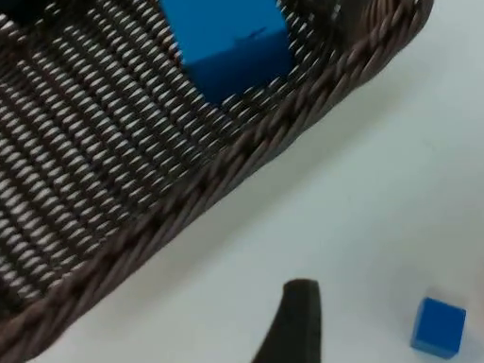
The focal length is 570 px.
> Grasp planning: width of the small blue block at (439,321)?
Just about 30 millimetres.
